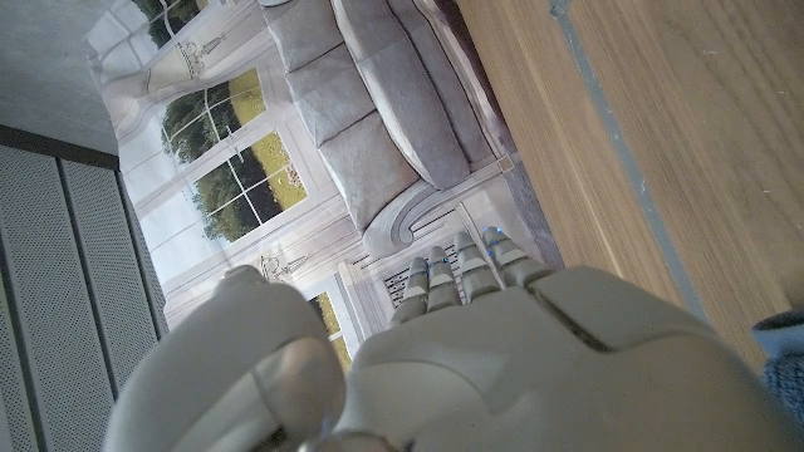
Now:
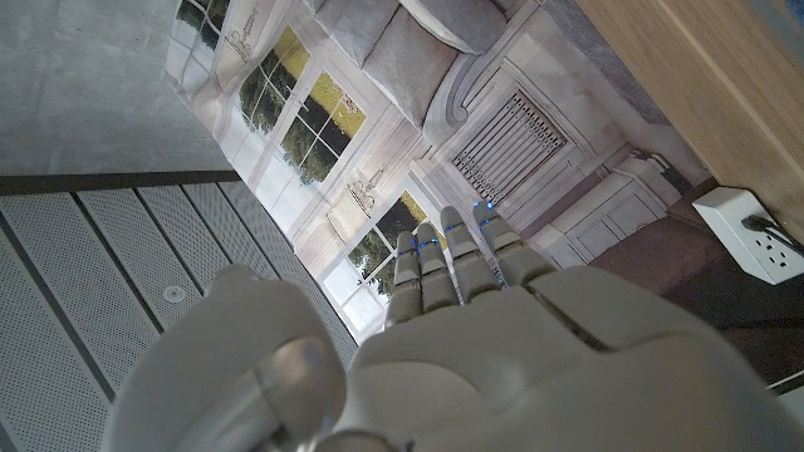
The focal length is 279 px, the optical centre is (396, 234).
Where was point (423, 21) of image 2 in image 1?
[394, 135]
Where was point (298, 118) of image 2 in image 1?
[227, 164]
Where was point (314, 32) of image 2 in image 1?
[279, 89]
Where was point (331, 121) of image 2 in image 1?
[265, 183]
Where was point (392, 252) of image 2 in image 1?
hidden
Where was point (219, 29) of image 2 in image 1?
[174, 32]
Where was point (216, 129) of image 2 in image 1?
[122, 129]
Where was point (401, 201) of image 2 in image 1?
[316, 301]
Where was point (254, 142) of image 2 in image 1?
[163, 166]
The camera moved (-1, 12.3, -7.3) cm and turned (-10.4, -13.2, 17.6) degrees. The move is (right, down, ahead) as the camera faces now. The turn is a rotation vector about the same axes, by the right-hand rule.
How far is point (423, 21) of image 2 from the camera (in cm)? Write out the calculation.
In image 1: (394, 135)
Lens distortion: small, but non-square pixels can throw off triangulation
Depth by eye ≈ 60.2 cm
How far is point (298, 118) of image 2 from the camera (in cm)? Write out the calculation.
In image 1: (227, 164)
Lens distortion: small, but non-square pixels can throw off triangulation
Depth by eye ≈ 74.8 cm
